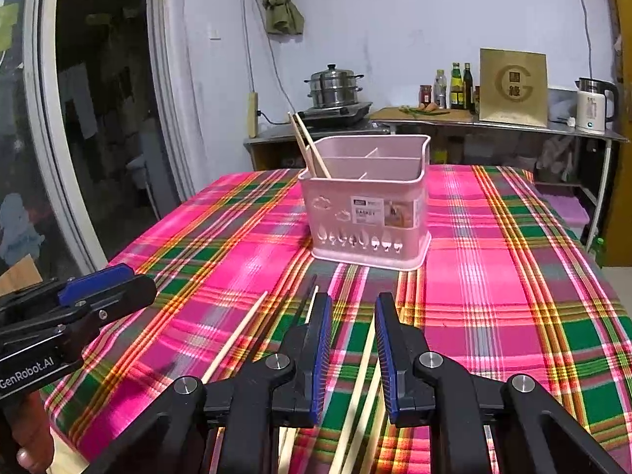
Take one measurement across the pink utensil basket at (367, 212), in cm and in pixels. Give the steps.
Physical size: about 17.0 cm
Opposite edges: (364, 136), (365, 265)
Size in pixels = sqrt((365 - 364)^2 + (265 - 136)^2) = 129 px
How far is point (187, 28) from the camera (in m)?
0.960
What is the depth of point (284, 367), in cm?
7.5
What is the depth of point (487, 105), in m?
1.085
